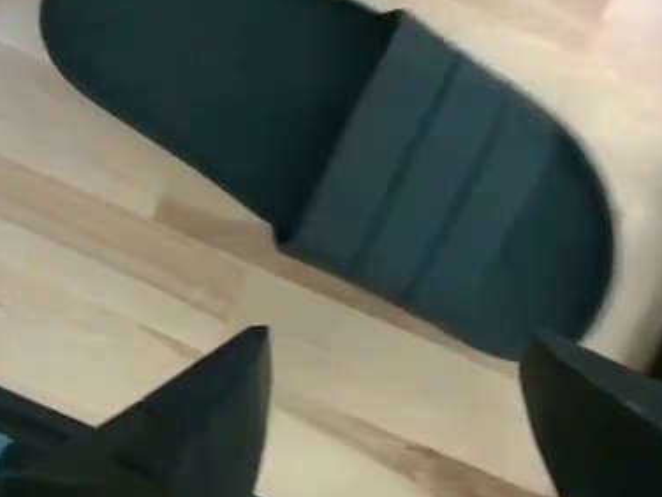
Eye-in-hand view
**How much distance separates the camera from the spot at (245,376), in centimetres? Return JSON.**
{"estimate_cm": 8.6}

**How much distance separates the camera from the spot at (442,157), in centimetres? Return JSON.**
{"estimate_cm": 18.0}

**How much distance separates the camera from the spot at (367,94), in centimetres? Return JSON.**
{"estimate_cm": 17.2}

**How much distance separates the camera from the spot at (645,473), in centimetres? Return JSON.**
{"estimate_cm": 6.7}

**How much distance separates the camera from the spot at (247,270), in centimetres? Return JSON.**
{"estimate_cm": 24.7}

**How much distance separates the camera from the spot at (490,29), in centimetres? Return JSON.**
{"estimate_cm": 22.9}

